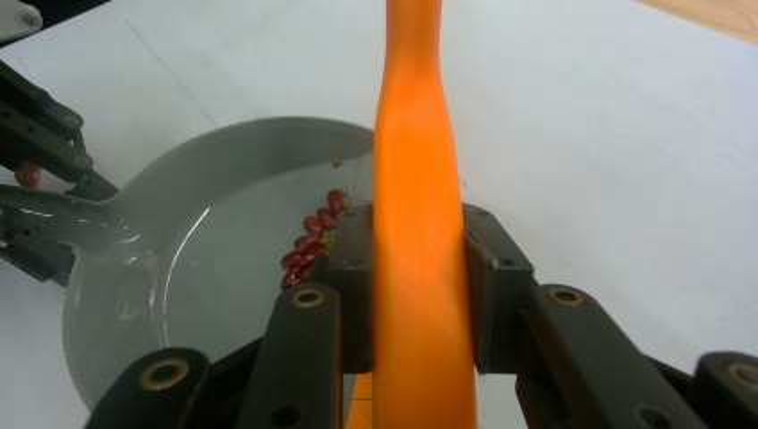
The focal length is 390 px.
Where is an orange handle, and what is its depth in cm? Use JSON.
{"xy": [422, 322], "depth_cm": 8.2}
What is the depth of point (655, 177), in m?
0.211
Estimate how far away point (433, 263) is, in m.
0.087
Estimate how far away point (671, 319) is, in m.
0.174
